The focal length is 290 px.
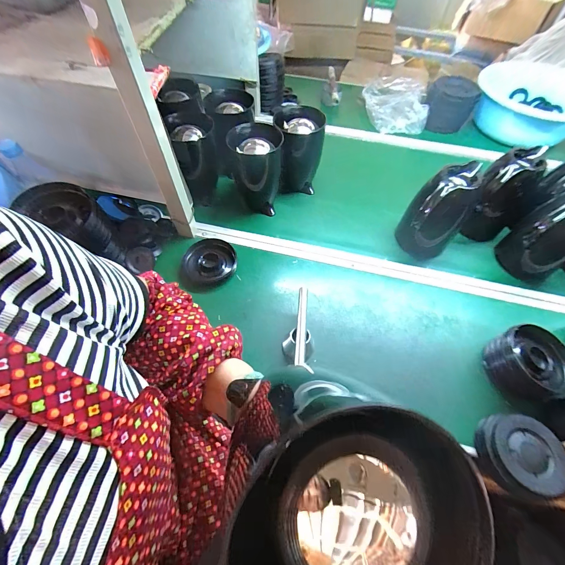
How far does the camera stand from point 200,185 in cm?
76.6

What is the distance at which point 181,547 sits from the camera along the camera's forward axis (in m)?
0.330

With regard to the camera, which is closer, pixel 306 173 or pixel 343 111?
pixel 306 173

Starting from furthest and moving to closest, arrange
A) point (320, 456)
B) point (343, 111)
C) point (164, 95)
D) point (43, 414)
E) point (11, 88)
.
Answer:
point (343, 111)
point (164, 95)
point (11, 88)
point (43, 414)
point (320, 456)

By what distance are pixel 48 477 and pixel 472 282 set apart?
786 mm

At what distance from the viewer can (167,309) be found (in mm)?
364

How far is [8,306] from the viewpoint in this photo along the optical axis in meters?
0.185

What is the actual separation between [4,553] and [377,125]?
1209 mm

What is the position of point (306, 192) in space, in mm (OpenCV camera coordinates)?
(68, -257, 821)

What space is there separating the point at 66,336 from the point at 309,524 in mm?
206

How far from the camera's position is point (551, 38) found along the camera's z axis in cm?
138.5

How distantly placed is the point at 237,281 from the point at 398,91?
0.983 meters

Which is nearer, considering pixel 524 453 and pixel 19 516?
pixel 19 516

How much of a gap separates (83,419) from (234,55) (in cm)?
106.2

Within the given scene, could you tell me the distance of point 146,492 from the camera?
0.242m

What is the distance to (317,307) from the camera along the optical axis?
63.0 cm

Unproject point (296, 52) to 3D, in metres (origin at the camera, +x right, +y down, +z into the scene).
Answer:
(0.074, -1.226, 1.535)

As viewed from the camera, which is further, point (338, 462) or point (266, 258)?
point (266, 258)

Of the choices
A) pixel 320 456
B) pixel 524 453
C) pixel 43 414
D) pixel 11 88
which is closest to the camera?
pixel 320 456

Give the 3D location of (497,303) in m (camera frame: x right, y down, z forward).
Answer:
(0.486, 0.048, 0.652)

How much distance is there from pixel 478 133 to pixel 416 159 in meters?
0.333

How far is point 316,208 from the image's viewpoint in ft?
2.554

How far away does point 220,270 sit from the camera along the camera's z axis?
681mm
